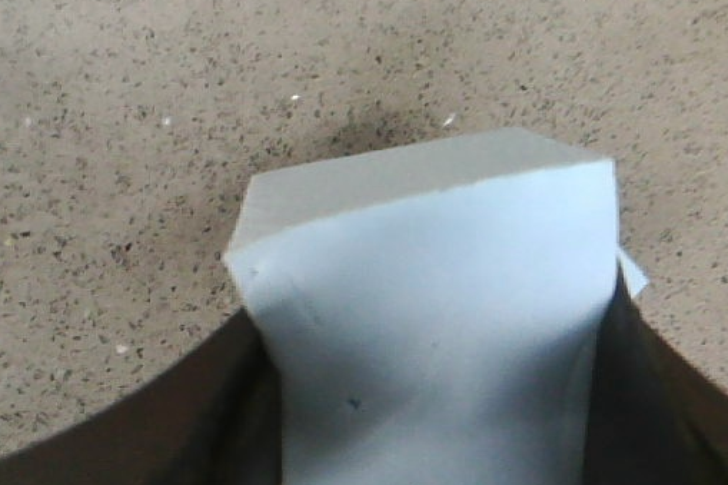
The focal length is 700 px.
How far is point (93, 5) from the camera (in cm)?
25.9
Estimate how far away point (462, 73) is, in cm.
28.8
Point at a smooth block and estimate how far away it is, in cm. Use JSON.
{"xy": [426, 283], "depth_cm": 10.2}
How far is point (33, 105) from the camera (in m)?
0.25
